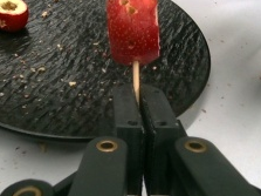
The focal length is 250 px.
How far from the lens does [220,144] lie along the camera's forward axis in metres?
0.174

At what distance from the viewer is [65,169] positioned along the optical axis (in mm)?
140

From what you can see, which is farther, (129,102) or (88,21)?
(88,21)

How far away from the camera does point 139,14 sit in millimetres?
91

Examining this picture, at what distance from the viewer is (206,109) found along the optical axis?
0.193m

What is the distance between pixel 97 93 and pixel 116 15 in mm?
82

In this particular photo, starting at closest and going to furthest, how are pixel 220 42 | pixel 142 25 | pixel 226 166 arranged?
pixel 226 166 < pixel 142 25 < pixel 220 42

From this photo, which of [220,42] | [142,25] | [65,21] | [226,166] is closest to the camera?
[226,166]

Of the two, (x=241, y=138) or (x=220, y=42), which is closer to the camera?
(x=241, y=138)

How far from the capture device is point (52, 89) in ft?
0.529

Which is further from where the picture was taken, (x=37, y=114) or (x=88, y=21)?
(x=88, y=21)

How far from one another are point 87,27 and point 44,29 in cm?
3.6

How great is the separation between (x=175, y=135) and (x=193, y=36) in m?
0.158

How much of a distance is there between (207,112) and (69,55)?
4.37 inches

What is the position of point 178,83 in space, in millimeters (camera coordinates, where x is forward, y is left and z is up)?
(179, -33, 10)

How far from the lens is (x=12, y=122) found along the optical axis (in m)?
0.127

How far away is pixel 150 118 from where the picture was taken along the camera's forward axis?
3.28 inches

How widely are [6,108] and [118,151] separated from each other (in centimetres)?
9.4

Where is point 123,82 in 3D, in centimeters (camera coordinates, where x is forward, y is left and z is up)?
(18.1, 0.5, 1.1)

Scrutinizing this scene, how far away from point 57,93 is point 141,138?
0.096 meters

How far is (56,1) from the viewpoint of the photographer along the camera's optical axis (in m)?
0.234

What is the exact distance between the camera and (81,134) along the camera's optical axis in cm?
13.1

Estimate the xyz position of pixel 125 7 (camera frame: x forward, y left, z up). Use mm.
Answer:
(90, 2, 32)
